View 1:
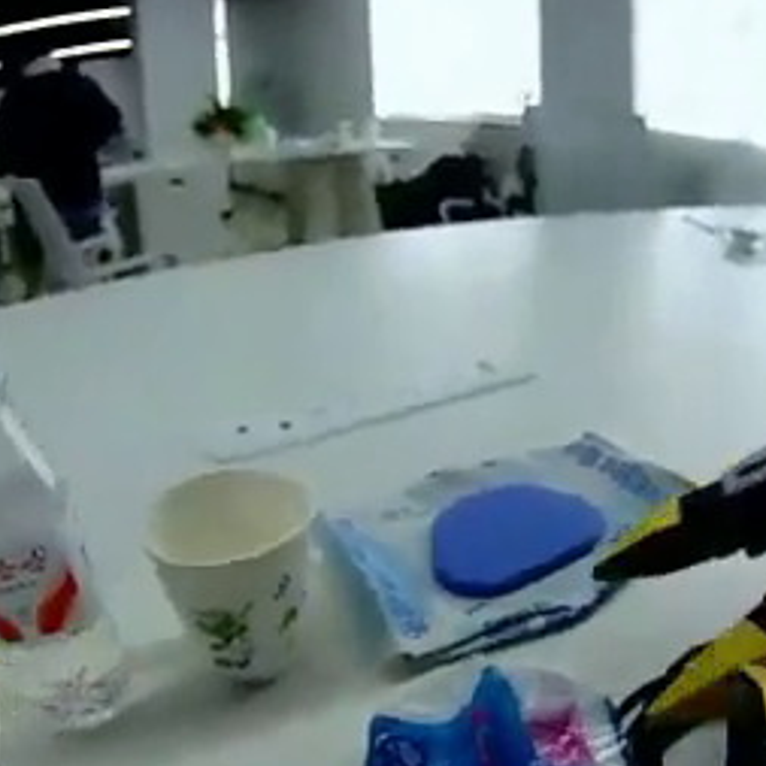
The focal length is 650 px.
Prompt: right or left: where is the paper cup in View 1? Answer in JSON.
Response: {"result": "left"}

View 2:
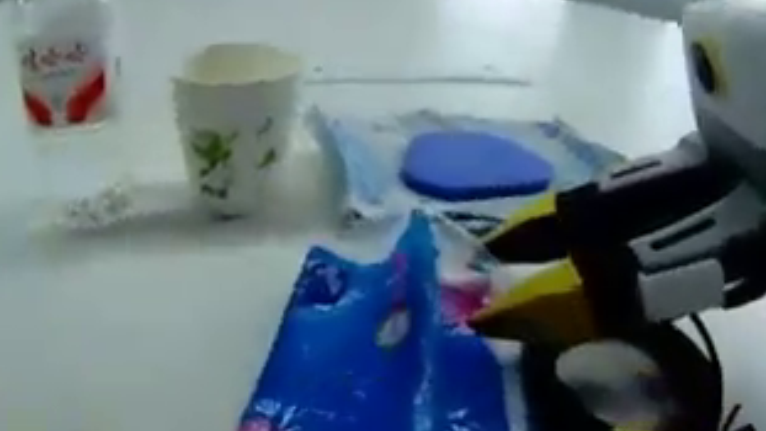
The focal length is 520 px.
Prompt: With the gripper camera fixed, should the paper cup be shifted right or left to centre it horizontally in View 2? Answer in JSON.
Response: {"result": "right"}

